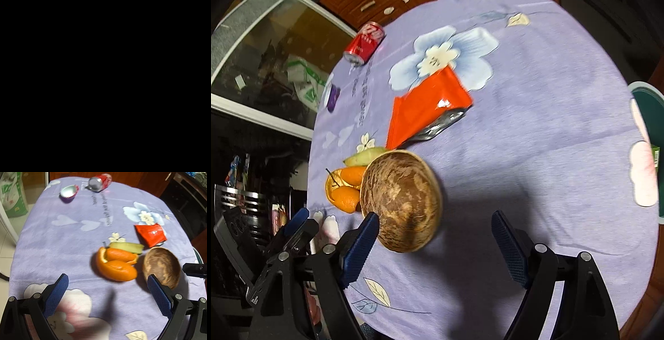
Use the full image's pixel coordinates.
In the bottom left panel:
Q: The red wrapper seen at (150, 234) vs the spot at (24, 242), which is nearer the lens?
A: Closer: the spot at (24, 242)
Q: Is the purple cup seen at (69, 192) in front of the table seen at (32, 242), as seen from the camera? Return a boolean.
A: false
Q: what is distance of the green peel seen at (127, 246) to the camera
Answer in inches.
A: Close to 8.4 in.
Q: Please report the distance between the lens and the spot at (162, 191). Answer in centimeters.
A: The spot at (162, 191) sits about 79.1 cm away.
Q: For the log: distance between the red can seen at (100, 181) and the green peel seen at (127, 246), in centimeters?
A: They're about 23.0 cm apart.
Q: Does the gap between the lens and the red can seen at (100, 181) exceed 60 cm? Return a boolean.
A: false
